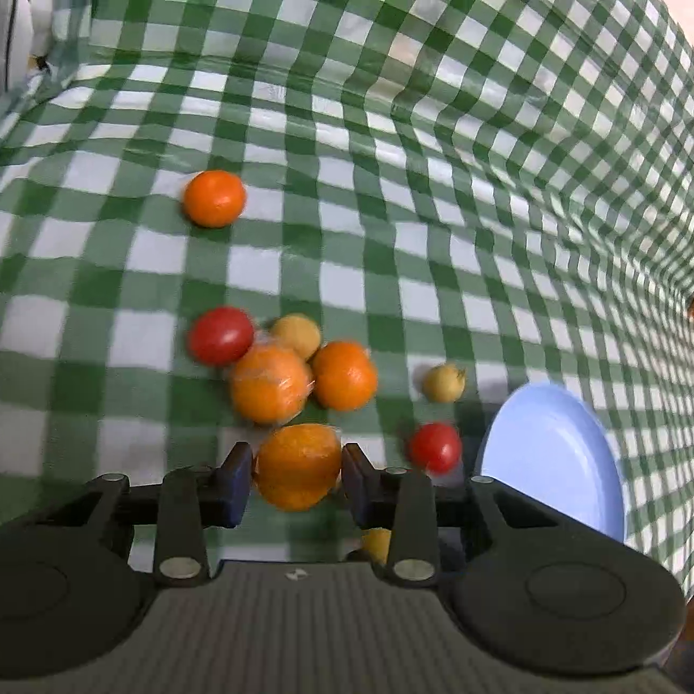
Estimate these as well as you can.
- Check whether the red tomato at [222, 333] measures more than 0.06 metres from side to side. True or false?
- false
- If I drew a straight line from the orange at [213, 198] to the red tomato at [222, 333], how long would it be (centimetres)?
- That's roughly 9.2 centimetres.
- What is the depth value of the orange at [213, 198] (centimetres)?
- Roughly 22.6 centimetres.
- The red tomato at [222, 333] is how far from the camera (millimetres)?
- The red tomato at [222, 333] sits about 194 millimetres away.
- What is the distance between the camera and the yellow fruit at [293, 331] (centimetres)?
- It's about 21.5 centimetres away.
